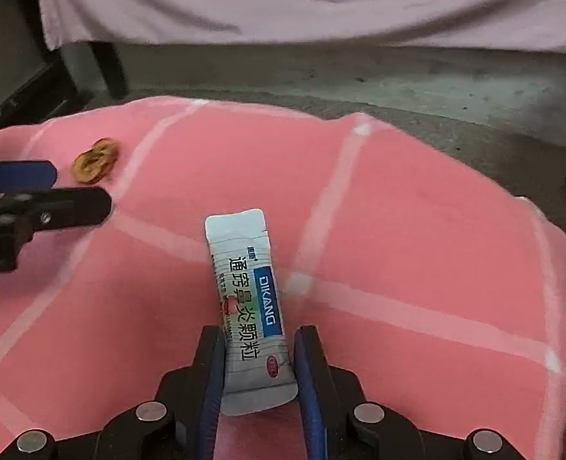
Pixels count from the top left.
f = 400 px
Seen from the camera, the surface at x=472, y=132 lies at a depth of 91.2 cm.
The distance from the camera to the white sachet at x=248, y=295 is 13.4 cm.
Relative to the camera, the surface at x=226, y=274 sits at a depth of 13.9 cm.
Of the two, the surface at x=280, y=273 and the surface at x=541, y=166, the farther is the surface at x=541, y=166.
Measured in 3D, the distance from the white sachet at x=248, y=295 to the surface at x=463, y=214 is 9.7 cm.
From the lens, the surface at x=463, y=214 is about 15.7 cm away.
